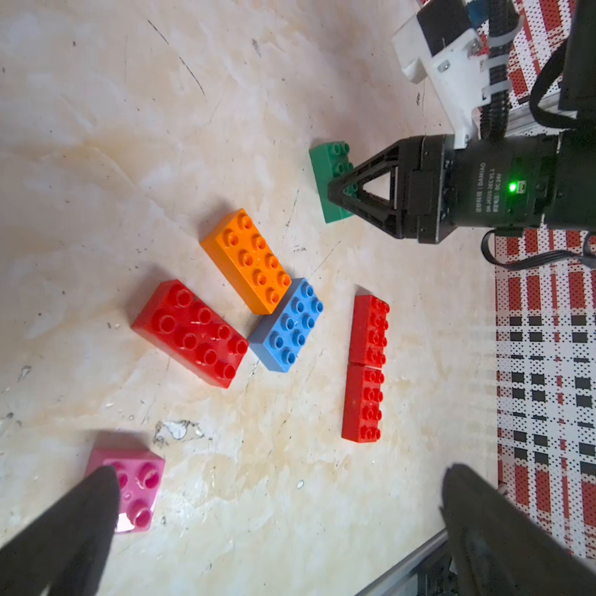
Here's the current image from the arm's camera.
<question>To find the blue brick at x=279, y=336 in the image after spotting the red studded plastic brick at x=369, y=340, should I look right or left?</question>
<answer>left</answer>
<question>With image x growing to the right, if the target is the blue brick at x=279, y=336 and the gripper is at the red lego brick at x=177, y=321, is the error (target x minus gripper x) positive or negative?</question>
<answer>positive</answer>
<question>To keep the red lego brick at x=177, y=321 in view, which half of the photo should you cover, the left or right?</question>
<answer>right</answer>
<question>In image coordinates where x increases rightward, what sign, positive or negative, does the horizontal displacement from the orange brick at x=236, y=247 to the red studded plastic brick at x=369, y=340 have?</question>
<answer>positive</answer>
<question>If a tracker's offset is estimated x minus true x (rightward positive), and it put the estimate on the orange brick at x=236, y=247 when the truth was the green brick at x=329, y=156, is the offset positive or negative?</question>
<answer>negative</answer>
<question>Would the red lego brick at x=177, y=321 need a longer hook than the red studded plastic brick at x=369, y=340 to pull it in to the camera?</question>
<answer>no</answer>
